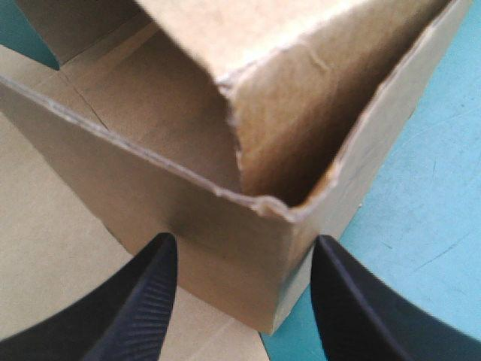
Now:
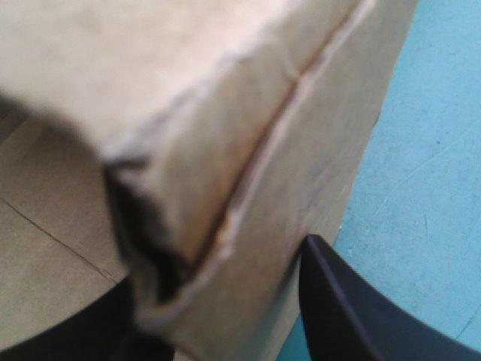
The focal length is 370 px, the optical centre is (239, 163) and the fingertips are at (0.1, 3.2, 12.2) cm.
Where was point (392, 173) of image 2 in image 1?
[415, 123]
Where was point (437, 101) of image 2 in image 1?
[471, 71]
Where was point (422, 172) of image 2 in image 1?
[441, 127]
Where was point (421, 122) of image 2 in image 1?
[452, 86]
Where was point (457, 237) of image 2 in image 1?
[458, 182]
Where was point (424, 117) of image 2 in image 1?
[456, 82]
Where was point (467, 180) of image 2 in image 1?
[479, 140]
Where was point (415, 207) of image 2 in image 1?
[428, 154]
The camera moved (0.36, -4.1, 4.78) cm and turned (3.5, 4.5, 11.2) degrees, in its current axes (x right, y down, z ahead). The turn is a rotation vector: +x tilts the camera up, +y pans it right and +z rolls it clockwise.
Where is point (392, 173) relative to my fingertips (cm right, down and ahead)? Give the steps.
Same point in image 1: (415, 123)
Lens distortion: small
Without the rotation = (415, 123) rotated by (-3.5, -4.5, -11.2) degrees = (371, 117)
Disparity in y = 117 - 173 = -56 px
Pixels from centre = 117 - 163 = -46 px
Depth = (focal length × move down - pixels from centre × move ahead) / disparity = (370 × (-4.1) - (-46) × 4.78) / (-56) = (-1517 - (-219.88)) / (-56) = -1297.12 / (-56) = 23.2 cm
Right of the camera = (x - centre x) × depth / focal length = (392 - 239) × 23.2 / 370 = 9.6 cm
Down from the camera = (y - centre y) × depth / focal length = (173 - 163) × 23.2 / 370 = 0.6 cm
From the fingertips = (right, down, depth) - fingertips = (9.6, 0.6, 23.2) - (0.1, 3.2, 12.2) = (9.5, -2.6, 11.0) cm
Between the fingers? no
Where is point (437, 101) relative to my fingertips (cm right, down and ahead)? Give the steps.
Same point in image 1: (471, 71)
Lens distortion: small
Without the rotation = (471, 71) rotated by (-3.5, -4.5, -11.2) degrees = (411, 60)
Disparity in y = 60 - 101 = -41 px
Pixels from centre = 60 - 163 = -103 px
Depth = (focal length × move down - pixels from centre × move ahead) / disparity = (370 × (-4.1) - (-103) × 4.78) / (-41) = (-1517 - (-492.34)) / (-41) = -1024.66 / (-41) = 25.0 cm
Right of the camera ≈ 13.1 cm
Down from the camera ≈ -4.1 cm
From the fingertips = (right, down, depth) - fingertips = (13.1, -4.1, 25.0) - (0.1, 3.2, 12.2) = (13.0, -7.3, 12.8) cm
Between the fingers? no
